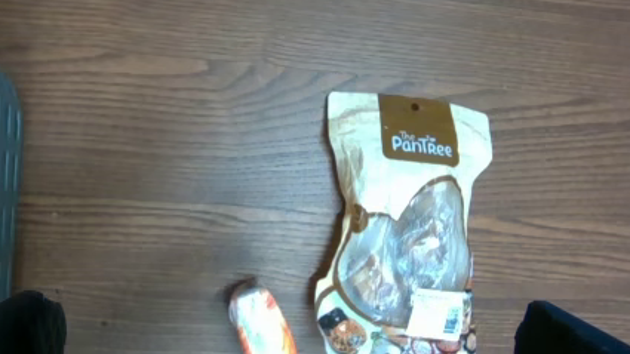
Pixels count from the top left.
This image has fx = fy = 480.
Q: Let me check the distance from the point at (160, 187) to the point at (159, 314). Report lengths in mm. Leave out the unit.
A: 103
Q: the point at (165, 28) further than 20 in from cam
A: no
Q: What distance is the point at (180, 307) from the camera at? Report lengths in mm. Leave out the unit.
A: 390
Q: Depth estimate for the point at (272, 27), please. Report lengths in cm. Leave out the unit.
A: 41.8
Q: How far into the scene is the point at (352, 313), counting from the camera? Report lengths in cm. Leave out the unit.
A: 39.0
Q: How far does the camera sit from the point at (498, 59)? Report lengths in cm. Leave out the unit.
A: 46.3
